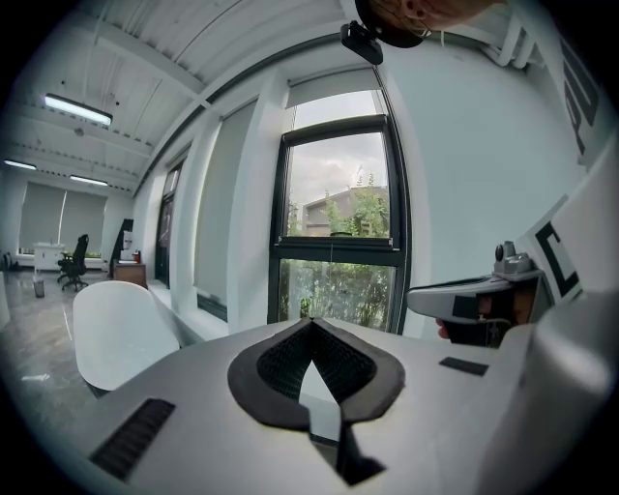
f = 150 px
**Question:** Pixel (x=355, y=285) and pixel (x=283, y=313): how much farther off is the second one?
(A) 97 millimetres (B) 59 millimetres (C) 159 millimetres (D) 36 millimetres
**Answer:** (C)

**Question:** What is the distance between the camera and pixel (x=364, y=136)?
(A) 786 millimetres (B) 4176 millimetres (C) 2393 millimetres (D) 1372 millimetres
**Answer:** (A)

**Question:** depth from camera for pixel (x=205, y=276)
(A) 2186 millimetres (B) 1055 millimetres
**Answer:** (B)

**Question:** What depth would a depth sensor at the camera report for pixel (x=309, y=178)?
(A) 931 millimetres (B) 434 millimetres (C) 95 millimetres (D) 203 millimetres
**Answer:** (A)

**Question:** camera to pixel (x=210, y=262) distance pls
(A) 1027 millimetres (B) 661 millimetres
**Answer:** (A)

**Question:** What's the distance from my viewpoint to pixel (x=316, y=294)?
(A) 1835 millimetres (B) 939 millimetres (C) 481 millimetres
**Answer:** (B)

